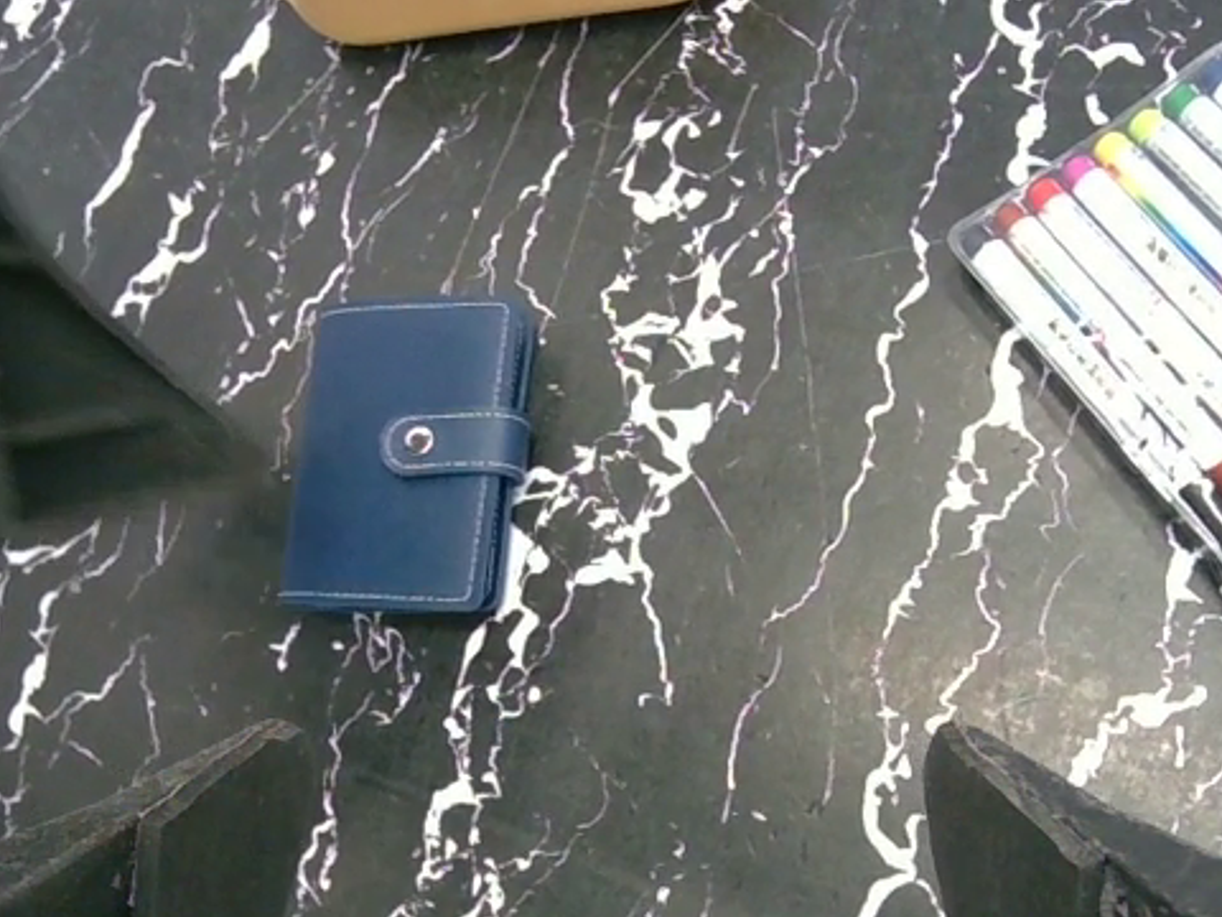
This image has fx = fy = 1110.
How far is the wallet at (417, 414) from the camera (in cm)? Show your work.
True span ≈ 10.3 cm
Edges: (393, 610), (432, 299)
Span in the image = sqrt((432 - 393)^2 + (610 - 299)^2) = 313 px
Distance = focal length * true span / span in the image = 1110 * 10.3 / 313 = 36.5 cm
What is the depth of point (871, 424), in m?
0.338
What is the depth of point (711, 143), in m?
0.373
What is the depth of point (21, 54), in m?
0.463
